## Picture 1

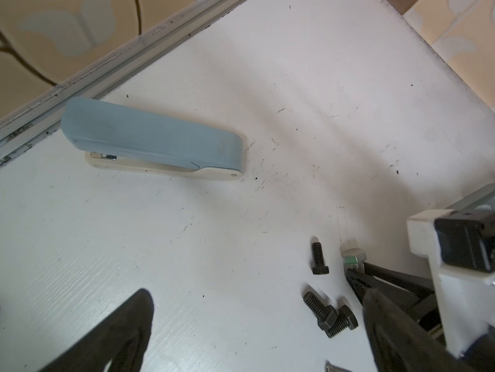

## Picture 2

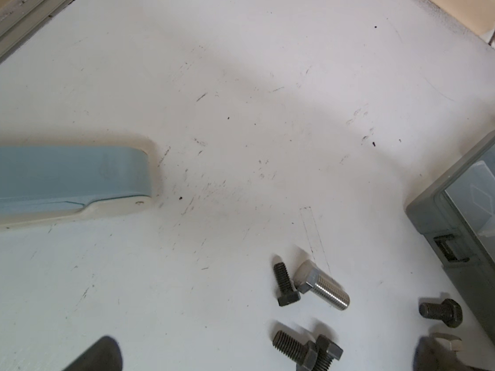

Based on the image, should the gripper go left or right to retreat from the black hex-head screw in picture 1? Left
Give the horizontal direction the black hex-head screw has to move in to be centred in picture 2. Left
